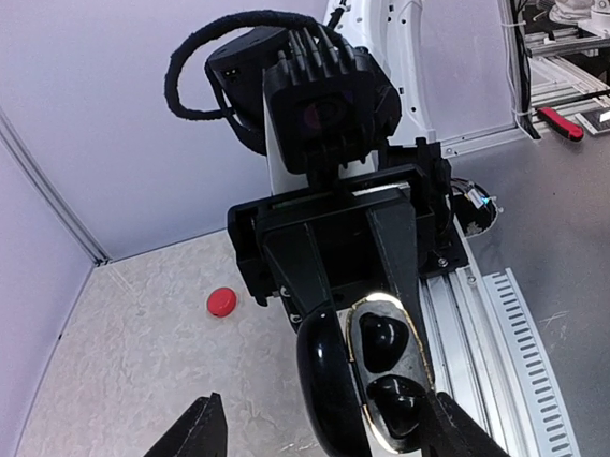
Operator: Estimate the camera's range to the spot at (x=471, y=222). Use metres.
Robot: 0.513 metres
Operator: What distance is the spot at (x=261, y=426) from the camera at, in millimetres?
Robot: 399 millimetres
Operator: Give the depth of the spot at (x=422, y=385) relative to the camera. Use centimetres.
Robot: 10.3 centimetres
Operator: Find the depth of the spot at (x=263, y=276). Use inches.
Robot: 7.6 inches
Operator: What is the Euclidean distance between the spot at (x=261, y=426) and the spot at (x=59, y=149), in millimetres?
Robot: 702 millimetres
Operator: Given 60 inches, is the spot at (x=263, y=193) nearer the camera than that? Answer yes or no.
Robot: yes
